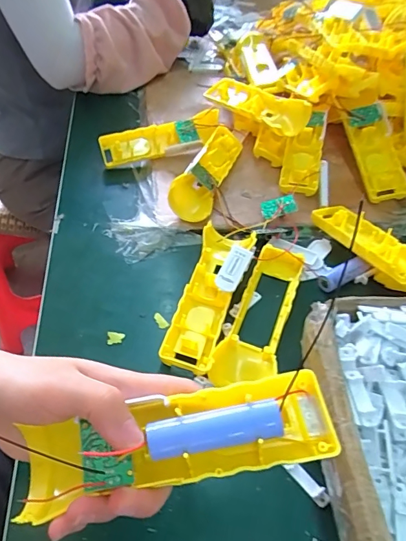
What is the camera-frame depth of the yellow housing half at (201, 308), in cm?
39.4
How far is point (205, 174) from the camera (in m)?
0.473
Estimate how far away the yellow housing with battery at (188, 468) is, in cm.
21.7
